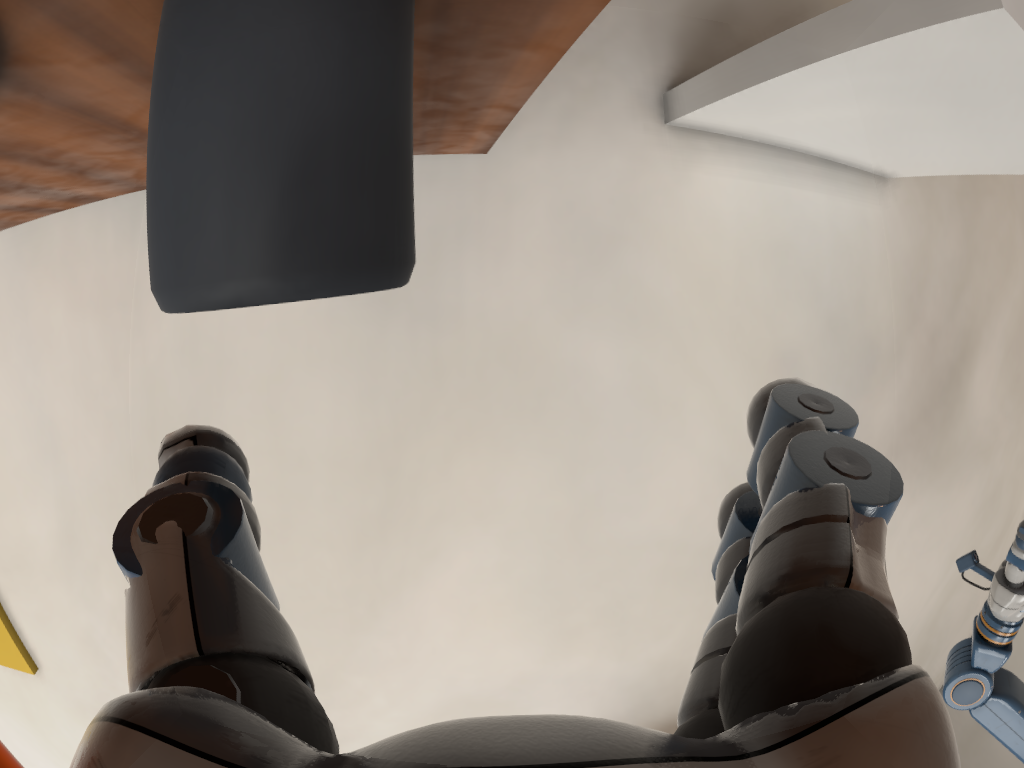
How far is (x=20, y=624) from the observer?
35.9 centimetres

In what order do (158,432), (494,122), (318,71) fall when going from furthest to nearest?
(158,432), (494,122), (318,71)

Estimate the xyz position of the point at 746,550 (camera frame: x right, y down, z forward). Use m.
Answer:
(0.052, 0.037, 0.096)

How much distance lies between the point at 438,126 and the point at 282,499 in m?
0.337

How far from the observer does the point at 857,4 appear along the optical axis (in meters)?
0.155

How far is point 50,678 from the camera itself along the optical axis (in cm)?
38.6

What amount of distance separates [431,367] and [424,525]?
14.9 centimetres

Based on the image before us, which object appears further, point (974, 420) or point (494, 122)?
point (974, 420)

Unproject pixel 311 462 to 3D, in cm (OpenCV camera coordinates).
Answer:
(-17.4, 6.8, 39.6)

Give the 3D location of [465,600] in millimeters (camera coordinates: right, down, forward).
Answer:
(-47, 221, 463)

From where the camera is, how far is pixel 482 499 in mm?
437

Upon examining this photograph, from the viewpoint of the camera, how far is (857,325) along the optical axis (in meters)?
0.484

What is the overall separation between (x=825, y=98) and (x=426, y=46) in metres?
0.290

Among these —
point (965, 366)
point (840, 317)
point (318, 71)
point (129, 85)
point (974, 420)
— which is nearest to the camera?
point (318, 71)

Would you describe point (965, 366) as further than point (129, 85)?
Yes

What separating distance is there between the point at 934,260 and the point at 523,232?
60.6 cm

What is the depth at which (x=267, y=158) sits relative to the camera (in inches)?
2.94

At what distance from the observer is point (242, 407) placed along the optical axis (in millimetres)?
372

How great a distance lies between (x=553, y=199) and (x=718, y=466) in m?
0.321

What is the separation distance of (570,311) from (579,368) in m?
0.051

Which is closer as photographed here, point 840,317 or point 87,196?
point 87,196

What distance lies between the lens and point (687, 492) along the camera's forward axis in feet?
1.588

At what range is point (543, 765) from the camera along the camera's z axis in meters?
0.027
